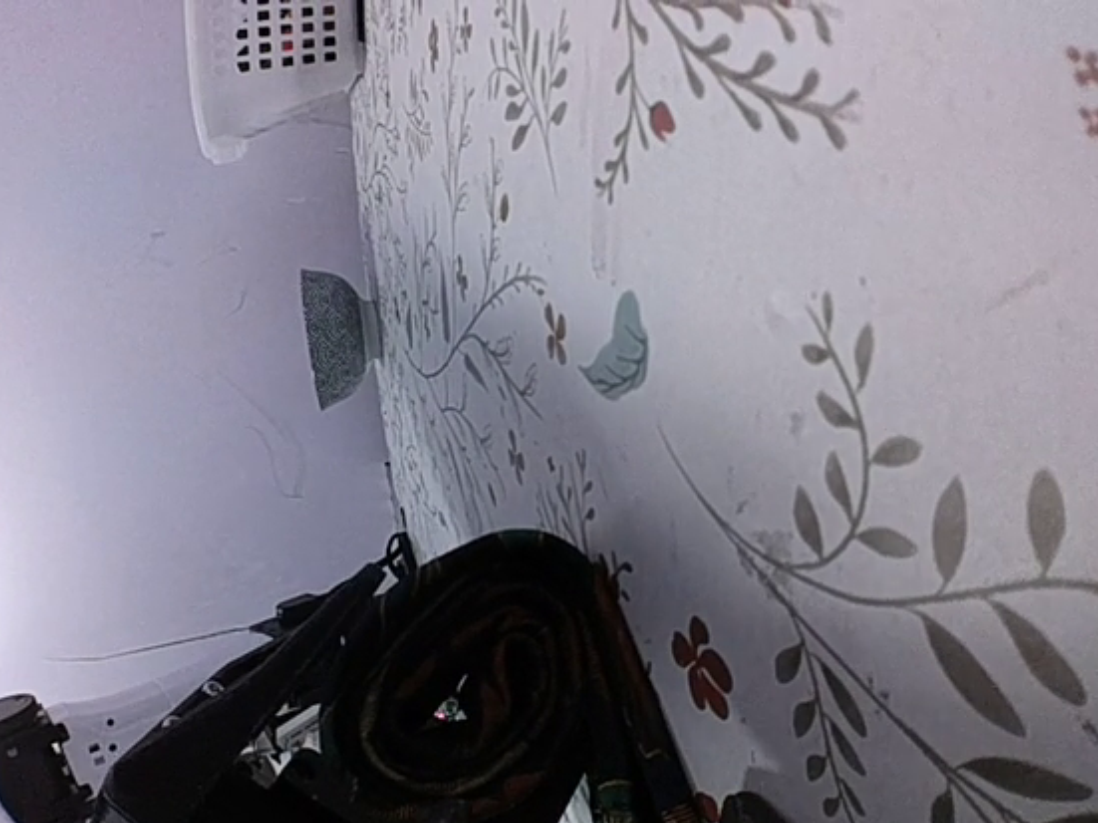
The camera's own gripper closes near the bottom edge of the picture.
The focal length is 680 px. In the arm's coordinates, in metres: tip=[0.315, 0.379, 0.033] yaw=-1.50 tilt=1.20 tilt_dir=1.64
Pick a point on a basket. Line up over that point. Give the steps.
Basket: at (268, 58)
Going straight down, the gripper lands at: (716, 777)
Gap right in the picture: about -0.382 m
Gap up in the picture: about 0.177 m
Picture right, in the arm's axes = (cos(yaw), sin(yaw)) = (cos(-1.50), sin(-1.50)) = (0.071, -0.997)
Picture up, in the arm's axes = (-sin(yaw), cos(yaw)) = (0.997, 0.071)
Move = gap right * picture right + gap up * picture up = -0.382 * (0.071, -0.997) + 0.177 * (0.997, 0.071) = (0.149, 0.393) m
Target = tip + move = (0.315, 0.379) + (0.149, 0.393) = (0.464, 0.772) m
Length of the move = sqrt(0.149^2 + 0.393^2) = 0.420 m
Lined up already (within 0.02 m)? 0.420 >= 0.02, so no
